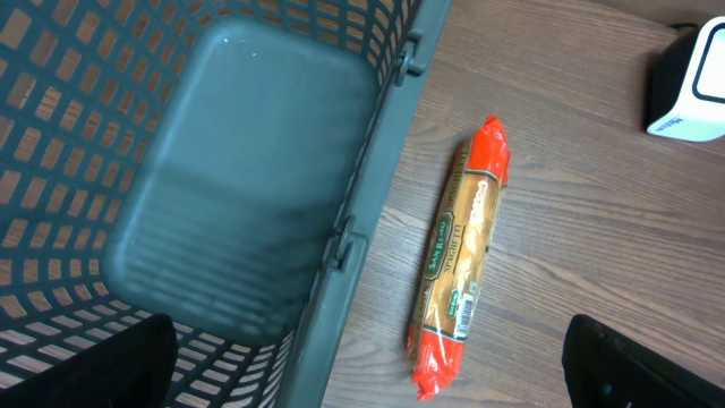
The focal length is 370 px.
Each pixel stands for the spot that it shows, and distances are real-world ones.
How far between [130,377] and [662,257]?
0.580 m

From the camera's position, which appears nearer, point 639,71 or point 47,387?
point 47,387

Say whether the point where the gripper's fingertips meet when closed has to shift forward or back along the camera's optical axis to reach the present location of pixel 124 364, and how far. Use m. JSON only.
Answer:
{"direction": "back", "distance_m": 0.021}

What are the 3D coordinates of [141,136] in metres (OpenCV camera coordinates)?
(-0.242, -0.074, 0.394)

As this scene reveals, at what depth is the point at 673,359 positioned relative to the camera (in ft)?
1.468

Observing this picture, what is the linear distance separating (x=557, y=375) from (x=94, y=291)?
1.724ft

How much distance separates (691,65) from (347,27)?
0.401m

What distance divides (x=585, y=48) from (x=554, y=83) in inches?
2.84

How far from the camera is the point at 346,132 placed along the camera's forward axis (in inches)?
17.44

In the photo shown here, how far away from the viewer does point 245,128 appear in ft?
1.441

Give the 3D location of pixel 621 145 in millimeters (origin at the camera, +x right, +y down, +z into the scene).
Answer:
(341, -79, 484)

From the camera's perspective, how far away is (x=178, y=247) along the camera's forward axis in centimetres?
41.6

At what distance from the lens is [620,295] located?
455mm

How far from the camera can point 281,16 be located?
427mm

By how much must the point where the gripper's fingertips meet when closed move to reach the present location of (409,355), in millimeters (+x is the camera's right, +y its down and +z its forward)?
(50, 129, 303)

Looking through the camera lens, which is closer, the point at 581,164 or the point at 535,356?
the point at 535,356

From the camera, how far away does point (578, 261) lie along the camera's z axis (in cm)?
45.8

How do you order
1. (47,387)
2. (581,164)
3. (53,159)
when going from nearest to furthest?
(47,387) < (53,159) < (581,164)

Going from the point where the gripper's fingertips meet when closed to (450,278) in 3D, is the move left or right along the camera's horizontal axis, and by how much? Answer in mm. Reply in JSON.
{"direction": "right", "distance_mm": 92}

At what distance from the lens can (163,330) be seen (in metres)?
0.088

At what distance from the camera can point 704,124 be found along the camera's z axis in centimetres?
44.0

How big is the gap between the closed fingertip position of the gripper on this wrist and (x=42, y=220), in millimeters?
335

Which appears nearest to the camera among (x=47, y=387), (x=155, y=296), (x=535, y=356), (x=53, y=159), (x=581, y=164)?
(x=47, y=387)

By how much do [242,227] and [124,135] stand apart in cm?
15.0

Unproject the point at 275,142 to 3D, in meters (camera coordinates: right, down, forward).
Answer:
(-0.106, -0.075, 0.438)

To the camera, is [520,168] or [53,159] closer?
[53,159]

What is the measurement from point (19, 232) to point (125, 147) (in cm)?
11.6
